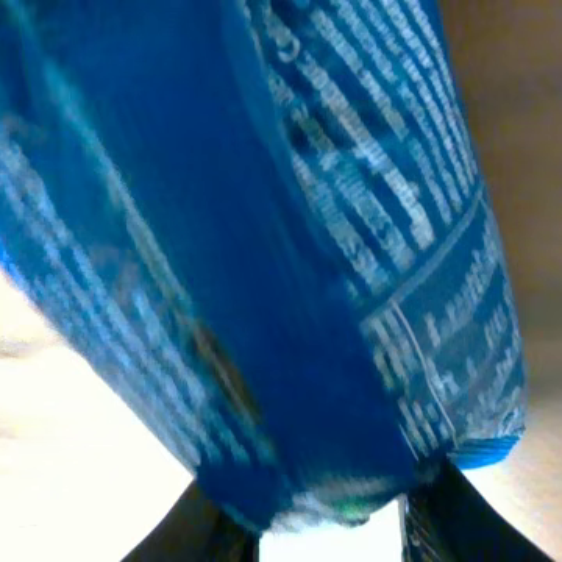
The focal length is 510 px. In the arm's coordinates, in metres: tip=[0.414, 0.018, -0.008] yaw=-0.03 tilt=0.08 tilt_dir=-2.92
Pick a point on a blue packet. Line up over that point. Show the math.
Blue packet: at (253, 322)
Going straight down, the gripper lands at: (314, 450)
Offset right in the picture ≈ -0.004 m
Offset up in the picture ≈ 0.044 m
Picture right, in the arm's axes = (cos(yaw), sin(yaw)) = (cos(-0.03), sin(-0.03)) = (1.000, -0.030)
Picture up, in the arm's axes = (-sin(yaw), cos(yaw)) = (0.030, 1.000)
Move = offset right × picture right + offset up × picture up = -0.004 × (1.000, -0.030) + 0.044 × (0.030, 1.000) = (-0.003, 0.044) m
New position = tip + move = (0.414, 0.018) + (-0.003, 0.044) = (0.411, 0.062) m
Length of the move = √((-0.003)² + 0.044²) = 0.044 m
Lined up before the move (within 0.02 m)? 0.044 ≥ 0.02, so no
